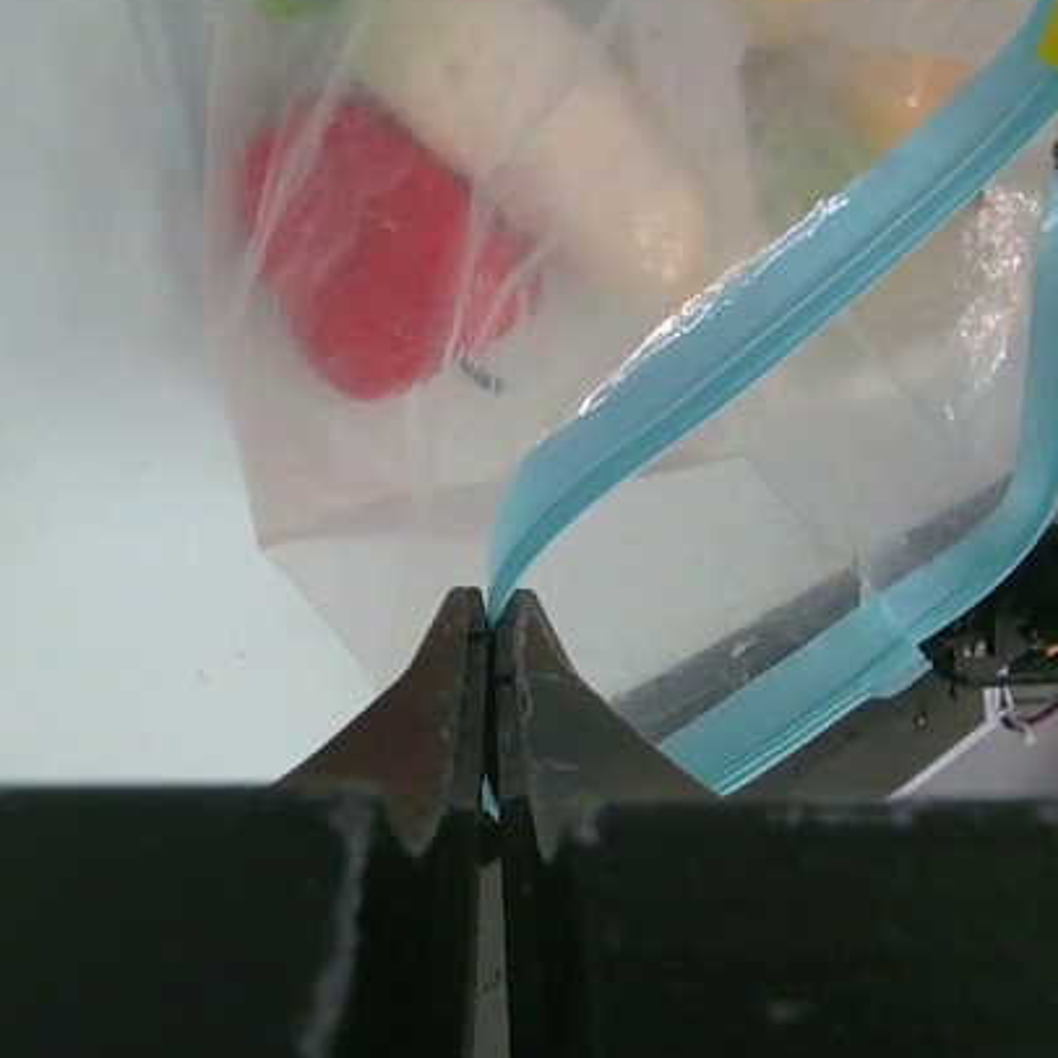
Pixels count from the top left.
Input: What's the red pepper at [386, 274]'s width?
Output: approximately 3.5 in
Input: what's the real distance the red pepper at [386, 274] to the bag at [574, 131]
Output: approximately 3.0 in
